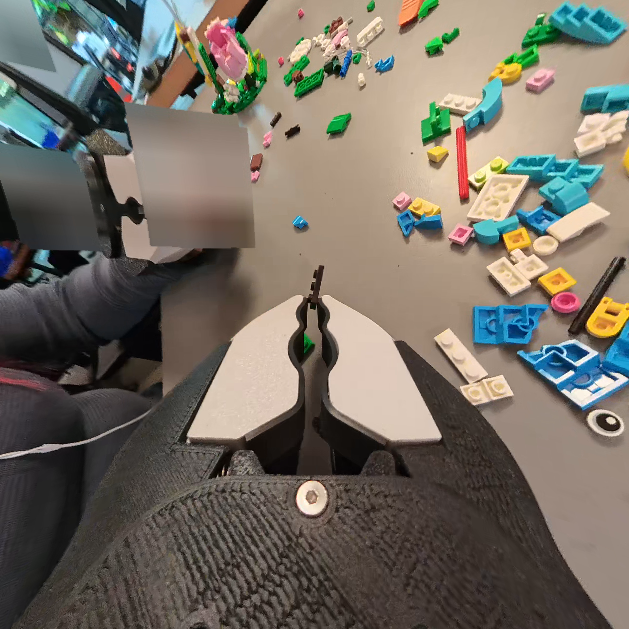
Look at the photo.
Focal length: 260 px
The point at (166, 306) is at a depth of 290 mm.
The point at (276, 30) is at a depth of 367 mm.
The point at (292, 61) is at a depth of 296 mm.
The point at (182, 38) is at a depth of 305 mm.
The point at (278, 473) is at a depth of 147 mm.
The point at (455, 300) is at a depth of 125 mm.
